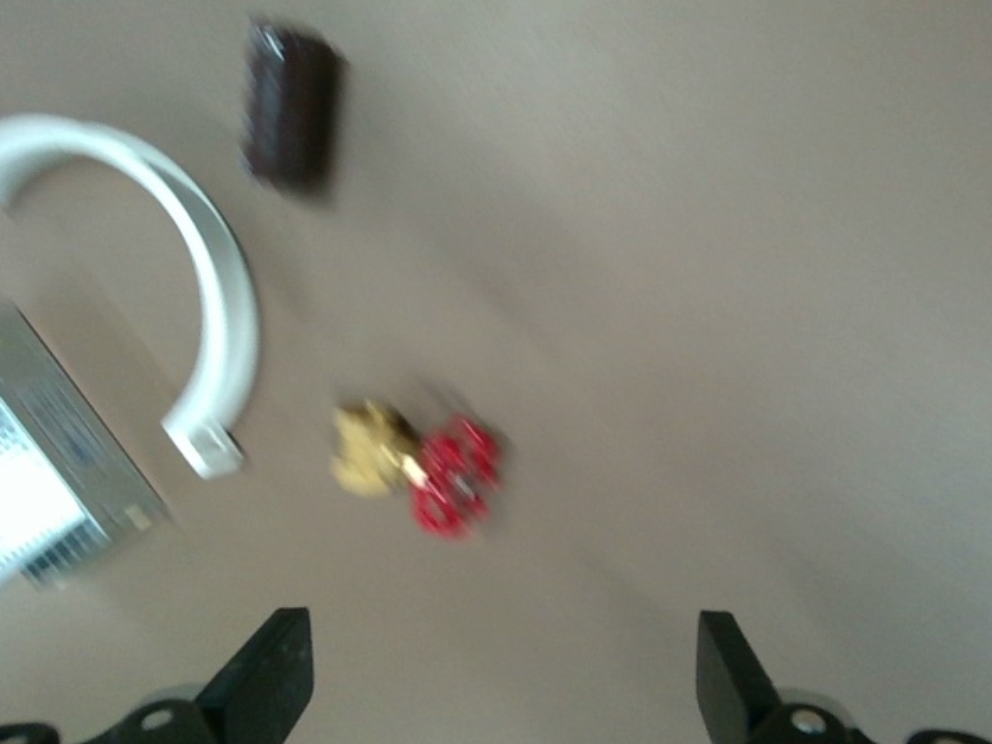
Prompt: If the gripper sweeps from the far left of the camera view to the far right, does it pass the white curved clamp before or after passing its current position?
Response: before

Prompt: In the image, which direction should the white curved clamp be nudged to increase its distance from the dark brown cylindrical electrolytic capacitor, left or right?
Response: left

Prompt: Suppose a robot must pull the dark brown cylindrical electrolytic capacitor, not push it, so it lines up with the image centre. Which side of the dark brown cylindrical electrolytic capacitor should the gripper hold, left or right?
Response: right

